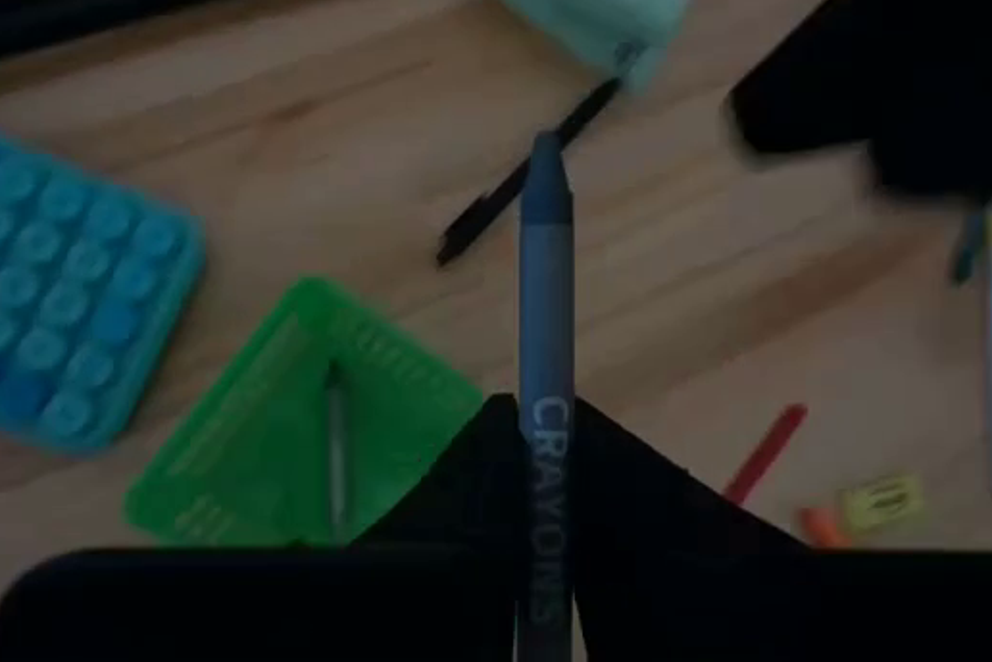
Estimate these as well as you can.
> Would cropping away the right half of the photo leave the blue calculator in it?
Yes
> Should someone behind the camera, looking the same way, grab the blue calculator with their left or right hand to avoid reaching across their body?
Left
